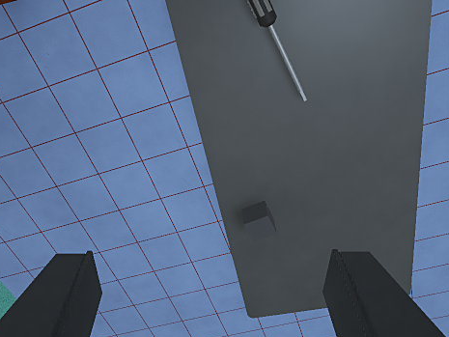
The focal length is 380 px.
the screwdriver L/R of the gripper: Right.
TCP approach distance the spot at x=373, y=130: 244mm.
the spot at x=373, y=130 left or right of hand: Right.
remaining fingertip advance to the spot at x=405, y=199: 242mm.
